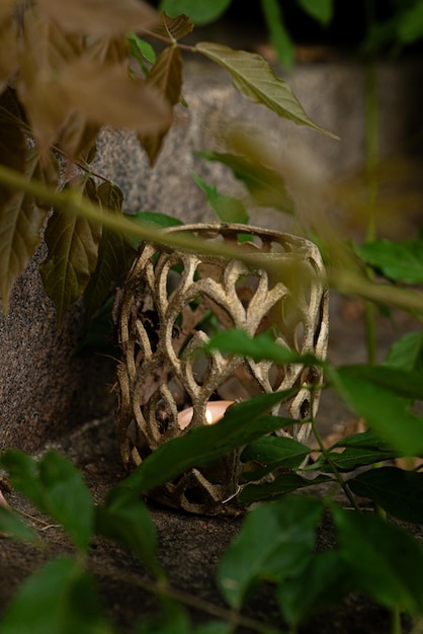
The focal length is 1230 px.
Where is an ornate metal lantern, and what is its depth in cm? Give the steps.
Position in the image: (215, 378)
Endpoints: (152, 495), (269, 230)
Span in pixels = sqrt((269 - 152)^2 + (495 - 230)^2) = 290 px
Real span: about 14.0 cm
Depth = focal length * real span / span in pixels = 1230 * 14.0 / 290 = 59.4 cm
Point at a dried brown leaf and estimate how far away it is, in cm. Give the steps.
Position in the image: (70, 251)
Endpoints: (58, 328), (84, 176)
Span in pixels = sqrt((84 - 58)^2 + (328 - 176)^2) = 154 px
Real span: about 7.0 cm
Depth = focal length * real span / span in pixels = 1230 * 7.0 / 154 = 55.9 cm
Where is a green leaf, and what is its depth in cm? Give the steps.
Position in the image: (210, 441)
Endpoints: (121, 485), (295, 392)
Span in pixels = sqrt((295 - 121)^2 + (485 - 392)^2) = 197 px
Real span: about 7.6 cm
Depth = focal length * real span / span in pixels = 1230 * 7.6 / 197 = 47.5 cm
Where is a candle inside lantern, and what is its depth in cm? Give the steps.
Position in the image: (209, 413)
Endpoints: (178, 420), (233, 403)
Span in pixels = sqrt((233 - 178)^2 + (420 - 403)^2) = 58 px
Real span: about 2.9 cm
Depth = focal length * real span / span in pixels = 1230 * 2.9 / 58 = 61.5 cm
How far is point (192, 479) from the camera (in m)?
0.59
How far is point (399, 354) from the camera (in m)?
0.75
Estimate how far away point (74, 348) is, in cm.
67.6
